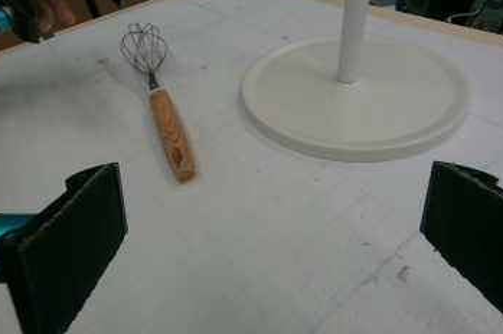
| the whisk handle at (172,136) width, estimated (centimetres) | 2.1 |
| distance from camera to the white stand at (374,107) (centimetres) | 26.7 |
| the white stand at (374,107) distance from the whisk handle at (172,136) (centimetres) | 17.3 |
